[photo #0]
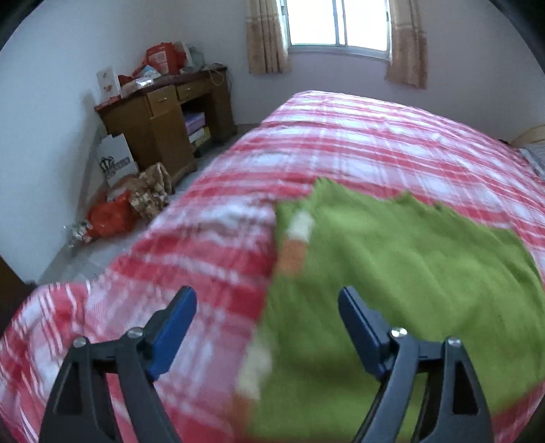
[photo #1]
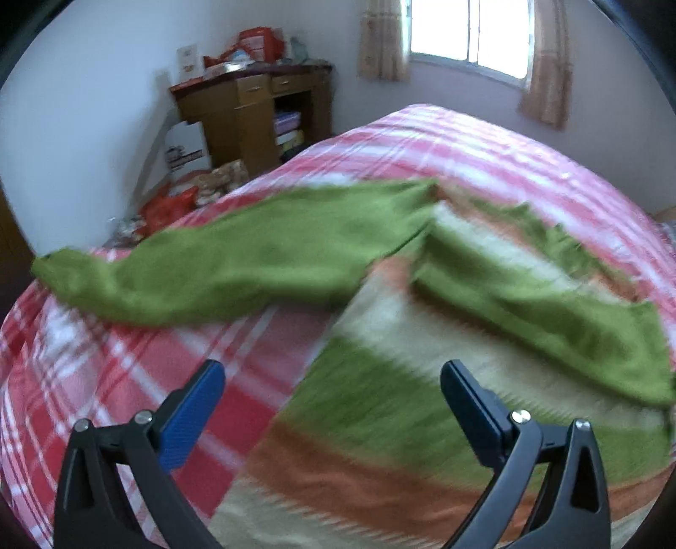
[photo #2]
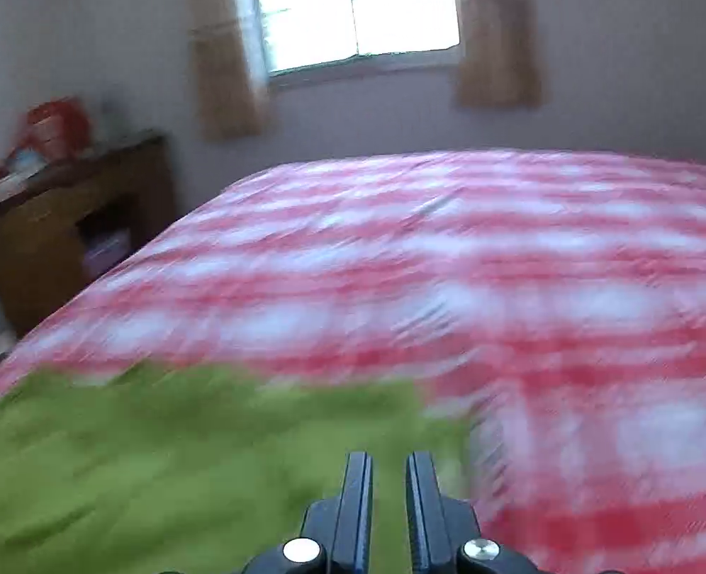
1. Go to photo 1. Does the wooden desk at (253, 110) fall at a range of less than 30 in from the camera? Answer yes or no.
no
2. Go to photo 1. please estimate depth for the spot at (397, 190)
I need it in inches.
9.4 in
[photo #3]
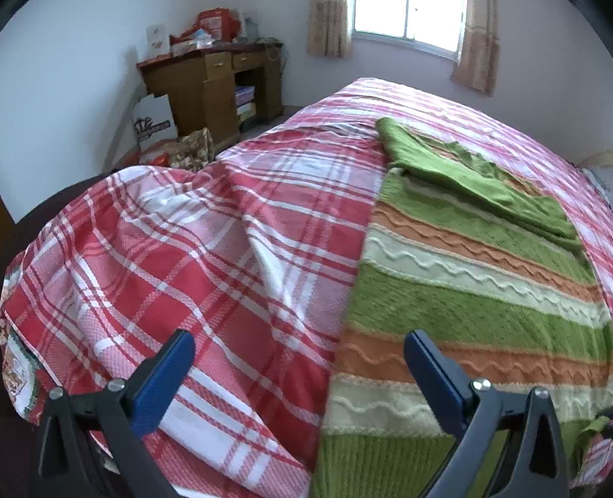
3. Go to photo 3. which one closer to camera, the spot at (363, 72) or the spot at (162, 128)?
the spot at (162, 128)
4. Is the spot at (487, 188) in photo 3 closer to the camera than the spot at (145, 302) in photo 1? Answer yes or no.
no
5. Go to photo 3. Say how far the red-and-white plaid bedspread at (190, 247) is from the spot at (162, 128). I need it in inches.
65.1 in
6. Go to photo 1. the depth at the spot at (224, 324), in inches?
5.9 in
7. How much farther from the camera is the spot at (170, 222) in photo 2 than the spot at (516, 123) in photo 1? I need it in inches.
37.9 in
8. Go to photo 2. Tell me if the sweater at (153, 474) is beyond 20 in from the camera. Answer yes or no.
no
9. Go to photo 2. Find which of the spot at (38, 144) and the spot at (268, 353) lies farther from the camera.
the spot at (38, 144)
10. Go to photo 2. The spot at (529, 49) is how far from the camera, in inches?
63.5 in
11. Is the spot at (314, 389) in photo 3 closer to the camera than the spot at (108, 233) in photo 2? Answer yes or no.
yes
